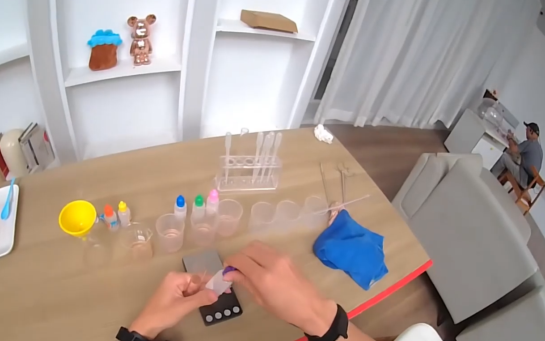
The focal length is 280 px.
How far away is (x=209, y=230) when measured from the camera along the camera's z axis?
0.530 m

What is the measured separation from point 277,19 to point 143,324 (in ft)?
5.061

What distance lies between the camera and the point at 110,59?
1.136 m

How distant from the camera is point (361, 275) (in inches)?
21.16

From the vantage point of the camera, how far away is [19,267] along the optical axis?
1.121ft

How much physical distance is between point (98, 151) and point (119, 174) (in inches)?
47.80

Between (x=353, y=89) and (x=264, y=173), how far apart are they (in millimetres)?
1682

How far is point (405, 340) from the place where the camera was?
0.733 metres

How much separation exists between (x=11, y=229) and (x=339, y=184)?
2.788 feet

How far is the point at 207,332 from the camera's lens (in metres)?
0.393

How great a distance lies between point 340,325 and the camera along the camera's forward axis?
31.8 centimetres

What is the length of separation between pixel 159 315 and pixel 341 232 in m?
0.438

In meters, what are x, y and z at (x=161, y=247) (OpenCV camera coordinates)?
(-0.211, 0.142, 0.479)

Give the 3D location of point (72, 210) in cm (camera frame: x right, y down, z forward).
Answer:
(-31.0, 5.1, 34.3)

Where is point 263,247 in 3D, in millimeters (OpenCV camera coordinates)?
(-12, 100, 350)

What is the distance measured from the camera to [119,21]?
1.155m

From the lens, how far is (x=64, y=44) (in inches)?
40.42
